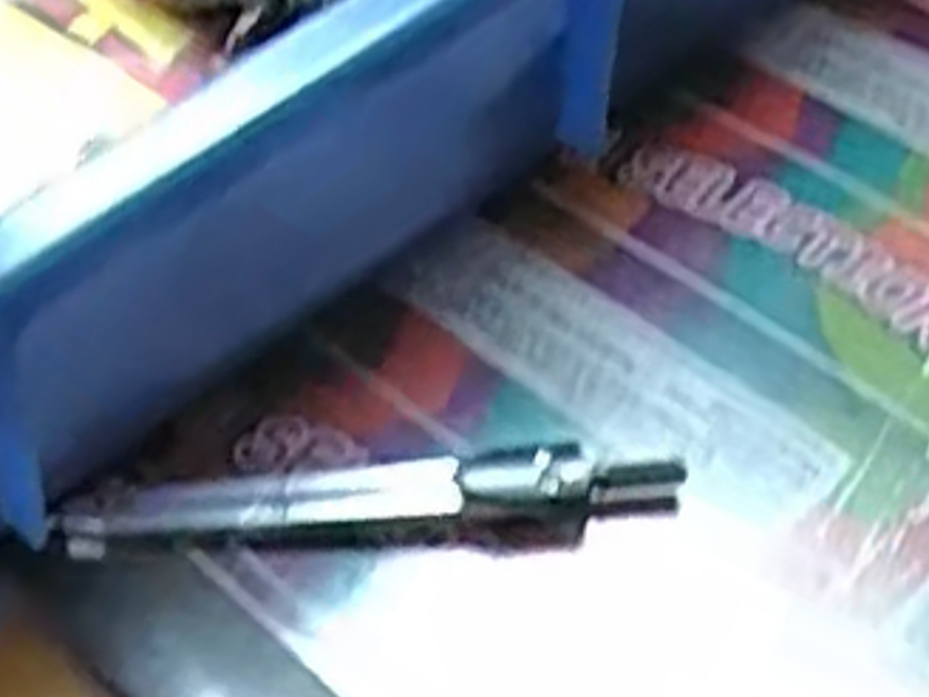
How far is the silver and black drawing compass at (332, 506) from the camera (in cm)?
31.0
